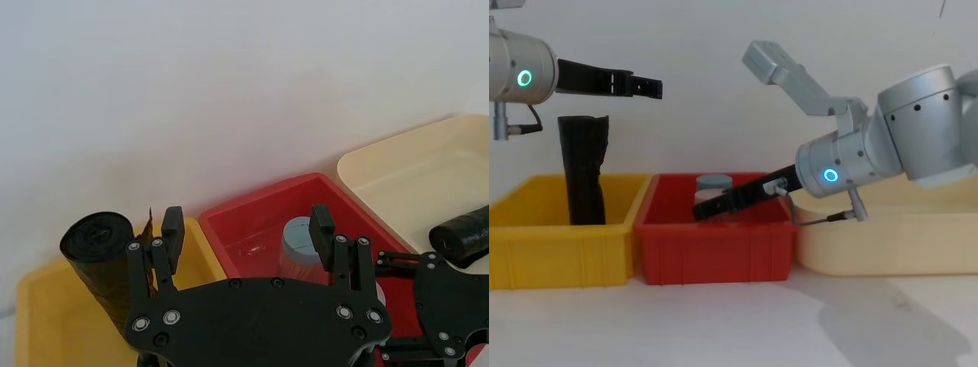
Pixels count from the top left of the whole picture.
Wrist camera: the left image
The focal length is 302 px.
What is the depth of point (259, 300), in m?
0.111
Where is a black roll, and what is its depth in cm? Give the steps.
Pixel: (462, 234)
Edges: (456, 217), (474, 261)
Span in pixels = √((474 − 456)² + (261 − 217)²) = 48 px
Actual span ≈ 6.3 cm
Distance = focal length × actual span ÷ span in pixels = 302 × 6.3 ÷ 48 = 39.6 cm
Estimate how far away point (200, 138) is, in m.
0.324
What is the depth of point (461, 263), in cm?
39.6
